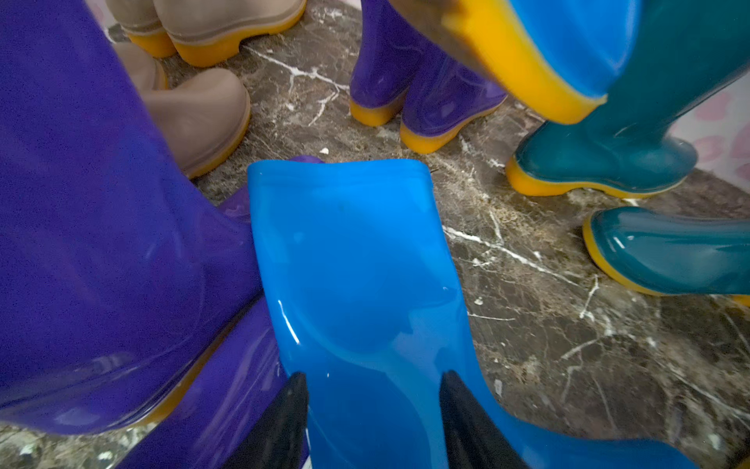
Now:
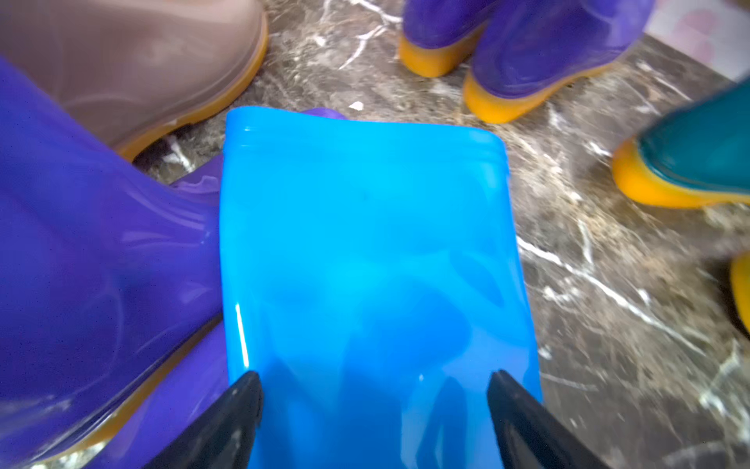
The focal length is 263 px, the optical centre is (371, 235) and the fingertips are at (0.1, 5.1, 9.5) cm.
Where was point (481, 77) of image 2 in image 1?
[409, 124]
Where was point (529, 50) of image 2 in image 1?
[437, 103]
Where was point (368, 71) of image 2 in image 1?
[329, 125]
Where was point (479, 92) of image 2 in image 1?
[410, 133]
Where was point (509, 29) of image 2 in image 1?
[422, 92]
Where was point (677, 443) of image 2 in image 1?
[569, 345]
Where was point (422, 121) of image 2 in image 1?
[374, 157]
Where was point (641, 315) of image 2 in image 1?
[537, 267]
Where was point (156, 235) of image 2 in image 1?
[218, 239]
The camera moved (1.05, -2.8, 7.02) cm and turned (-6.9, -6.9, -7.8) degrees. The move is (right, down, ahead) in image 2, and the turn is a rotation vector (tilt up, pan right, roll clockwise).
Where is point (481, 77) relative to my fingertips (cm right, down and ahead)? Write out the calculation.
In image 1: (409, 124)
Lens distortion: small, but non-square pixels can throw off triangulation
Depth ~ 20.7 cm
Right of the camera ~ 8.7 cm
Down from the camera ~ -11.6 cm
Offset = (right, down, depth) - fingertips = (8.7, -11.6, 20.7) - (0.1, 5.1, 9.5) = (8.6, -16.7, 11.2) cm
Between the fingers? no
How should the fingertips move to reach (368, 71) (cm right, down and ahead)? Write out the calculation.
In image 1: (329, 125)
Lens distortion: small
Corrected for the turn = (329, 125) rotated by (6.9, 6.9, 7.8) degrees = (378, 84)
Shift in y = 84 - 71 = 13 px
Pixels from centre = 84 - 235 = -151 px
Depth = (focal length * move down - pixels from centre * move ahead) / shift = (263 * (-2.8) - (-151) * 7.02) / 13 = (-736.4 - (-1060.02)) / 13 = 323.62 / 13 = 24.9 cm
Right of the camera ~ -0.3 cm
Down from the camera ~ -14.5 cm
Offset = (right, down, depth) - fingertips = (-0.3, -14.5, 24.9) - (0.1, 5.1, 9.5) = (-0.4, -19.6, 15.4) cm
Between the fingers? no
